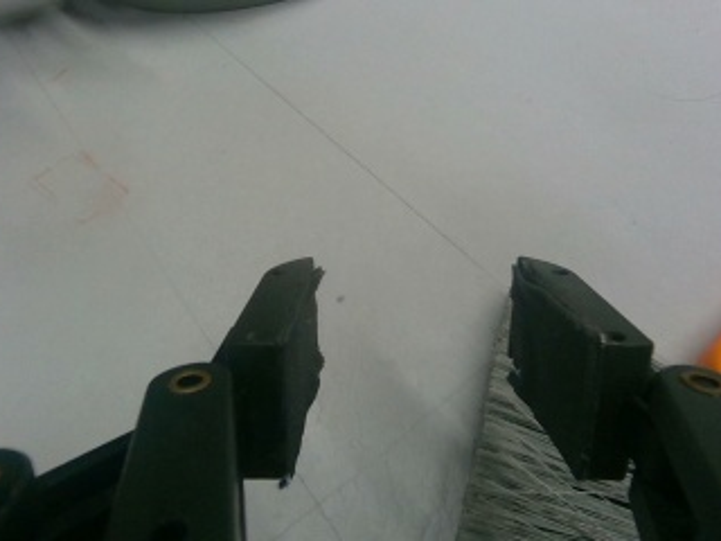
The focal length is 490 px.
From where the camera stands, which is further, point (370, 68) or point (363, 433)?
point (370, 68)

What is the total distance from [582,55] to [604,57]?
0.011 metres

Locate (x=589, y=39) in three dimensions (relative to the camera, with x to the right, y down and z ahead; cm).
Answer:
(12.3, -12.4, 25.8)

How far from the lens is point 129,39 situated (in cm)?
28.2

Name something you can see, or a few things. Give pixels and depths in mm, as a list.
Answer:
- bristles (519, 474): 138 mm

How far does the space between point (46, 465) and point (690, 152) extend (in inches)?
10.51

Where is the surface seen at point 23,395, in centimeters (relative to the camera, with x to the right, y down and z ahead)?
(-11.0, 4.1, 16.1)

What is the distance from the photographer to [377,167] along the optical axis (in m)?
0.211

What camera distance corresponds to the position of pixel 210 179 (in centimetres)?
21.3

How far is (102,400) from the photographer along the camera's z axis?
0.158 m

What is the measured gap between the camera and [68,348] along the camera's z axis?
16.9 centimetres

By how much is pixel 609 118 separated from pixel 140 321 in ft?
0.709

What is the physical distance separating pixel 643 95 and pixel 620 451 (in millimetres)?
215

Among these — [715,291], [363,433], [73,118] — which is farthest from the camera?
[73,118]

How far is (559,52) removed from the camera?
0.830ft

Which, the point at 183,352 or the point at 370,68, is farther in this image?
the point at 370,68

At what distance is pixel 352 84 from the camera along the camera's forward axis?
246 mm

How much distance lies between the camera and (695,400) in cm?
6.2
